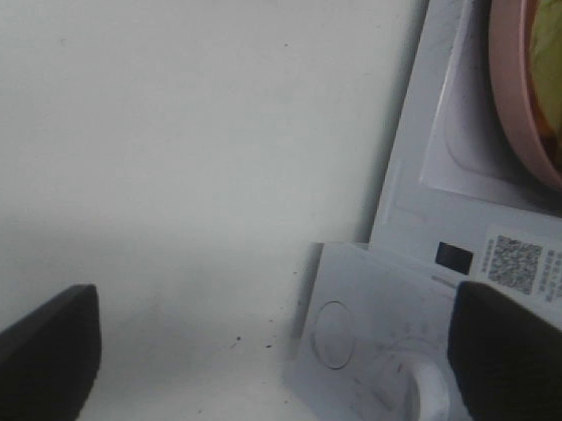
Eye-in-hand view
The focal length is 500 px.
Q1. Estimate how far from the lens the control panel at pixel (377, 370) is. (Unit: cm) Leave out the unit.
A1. 23

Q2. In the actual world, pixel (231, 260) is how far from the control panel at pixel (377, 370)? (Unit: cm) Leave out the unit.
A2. 11

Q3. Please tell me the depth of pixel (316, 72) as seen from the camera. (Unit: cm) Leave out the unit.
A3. 30

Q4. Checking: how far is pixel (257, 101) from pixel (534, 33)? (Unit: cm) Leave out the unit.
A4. 16

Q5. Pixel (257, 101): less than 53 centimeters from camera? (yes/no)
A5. yes

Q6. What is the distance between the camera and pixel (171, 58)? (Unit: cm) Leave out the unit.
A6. 26

